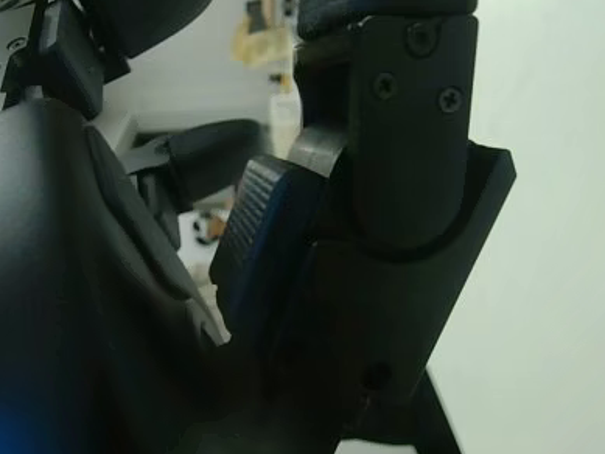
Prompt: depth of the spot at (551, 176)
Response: About 37.6 centimetres.

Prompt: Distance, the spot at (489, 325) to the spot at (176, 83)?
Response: About 356.0 centimetres.

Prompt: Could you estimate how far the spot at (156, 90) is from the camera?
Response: About 365.1 centimetres.

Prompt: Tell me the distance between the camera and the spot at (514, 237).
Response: About 42.7 centimetres.

